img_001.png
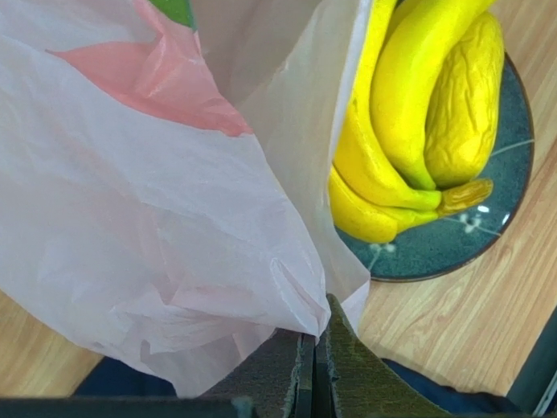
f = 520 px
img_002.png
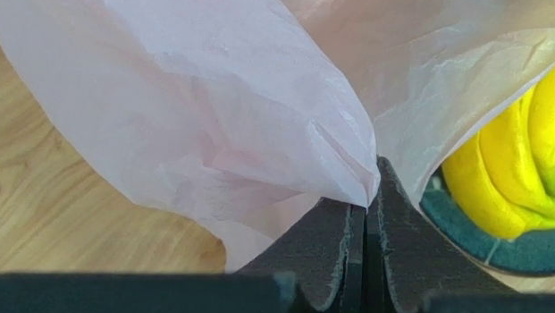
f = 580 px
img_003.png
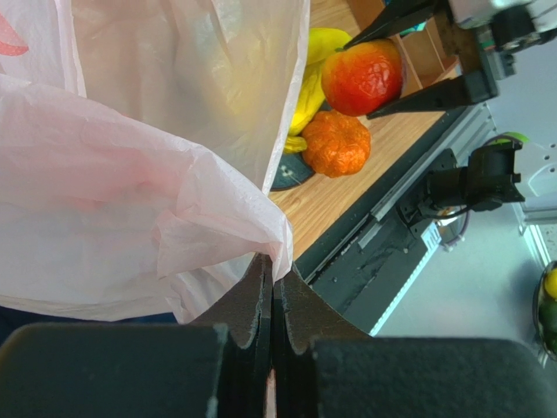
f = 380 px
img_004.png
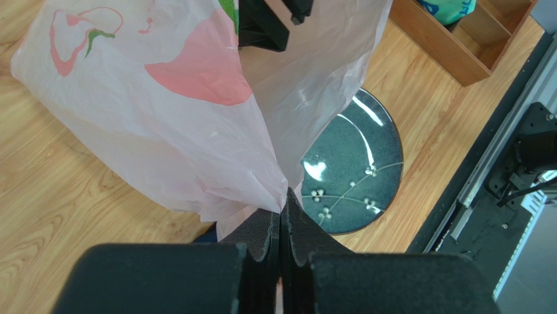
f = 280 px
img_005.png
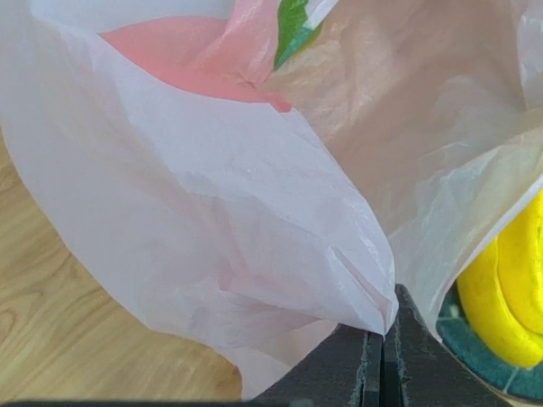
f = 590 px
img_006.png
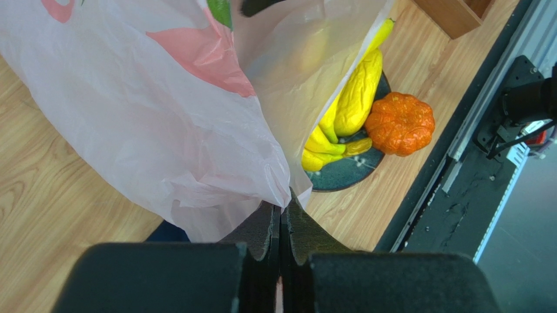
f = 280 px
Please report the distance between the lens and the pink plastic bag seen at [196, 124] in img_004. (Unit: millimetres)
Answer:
138
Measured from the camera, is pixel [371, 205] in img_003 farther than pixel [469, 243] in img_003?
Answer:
No
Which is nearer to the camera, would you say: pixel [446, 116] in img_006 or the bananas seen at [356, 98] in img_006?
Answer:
bananas seen at [356, 98] in img_006
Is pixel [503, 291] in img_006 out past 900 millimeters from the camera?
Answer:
No
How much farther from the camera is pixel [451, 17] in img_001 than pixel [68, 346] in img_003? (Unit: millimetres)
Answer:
269
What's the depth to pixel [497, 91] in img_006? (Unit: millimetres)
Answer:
471
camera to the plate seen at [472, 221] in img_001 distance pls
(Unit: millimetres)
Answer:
358
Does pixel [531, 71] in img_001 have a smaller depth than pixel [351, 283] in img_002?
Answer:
No
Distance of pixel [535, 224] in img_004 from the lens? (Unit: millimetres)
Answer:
468
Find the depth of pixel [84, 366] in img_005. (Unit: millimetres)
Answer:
361
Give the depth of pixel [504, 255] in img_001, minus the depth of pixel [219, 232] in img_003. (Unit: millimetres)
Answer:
250
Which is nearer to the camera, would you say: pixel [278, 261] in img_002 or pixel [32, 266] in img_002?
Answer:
pixel [278, 261] in img_002
